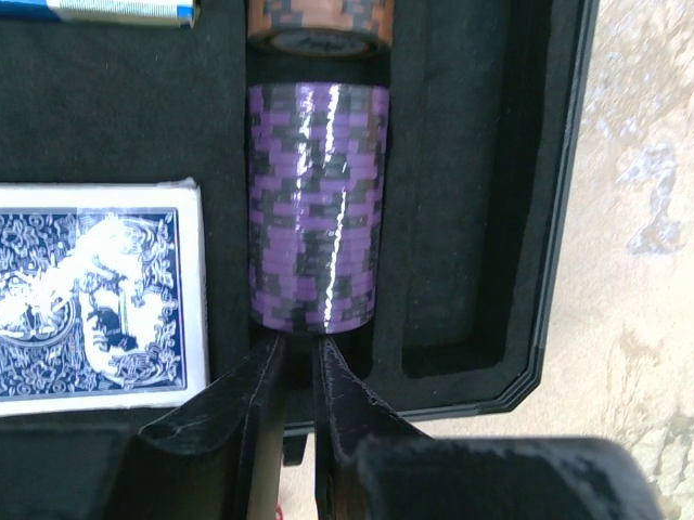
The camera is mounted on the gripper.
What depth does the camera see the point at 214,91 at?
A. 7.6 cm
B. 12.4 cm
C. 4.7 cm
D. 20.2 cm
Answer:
B
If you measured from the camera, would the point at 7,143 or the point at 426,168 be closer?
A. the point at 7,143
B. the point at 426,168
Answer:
A
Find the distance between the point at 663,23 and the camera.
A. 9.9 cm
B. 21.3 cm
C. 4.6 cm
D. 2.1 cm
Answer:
B
